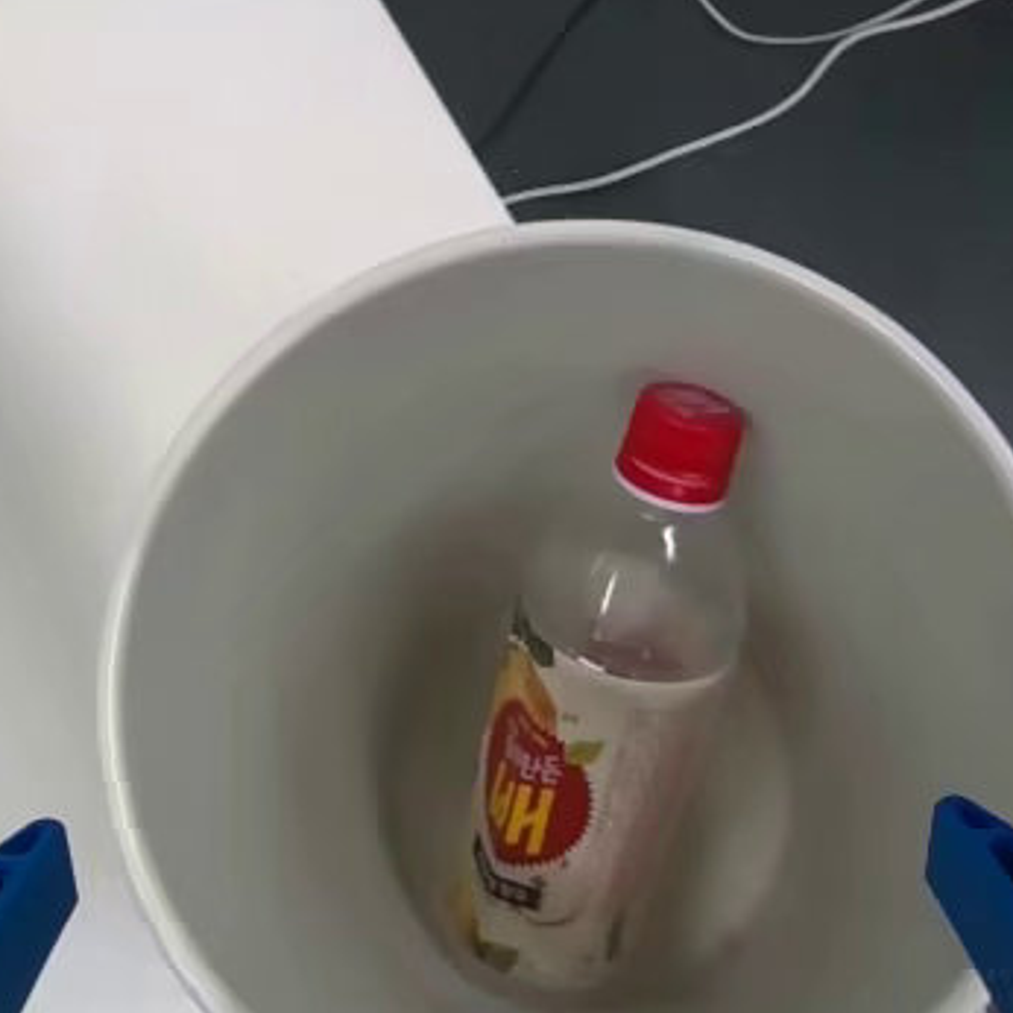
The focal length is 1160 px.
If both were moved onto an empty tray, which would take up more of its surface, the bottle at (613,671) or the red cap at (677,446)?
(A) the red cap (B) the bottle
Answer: B
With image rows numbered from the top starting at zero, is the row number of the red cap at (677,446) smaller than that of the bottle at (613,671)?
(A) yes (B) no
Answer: A
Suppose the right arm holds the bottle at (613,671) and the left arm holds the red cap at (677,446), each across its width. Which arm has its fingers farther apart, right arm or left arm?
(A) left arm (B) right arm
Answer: B
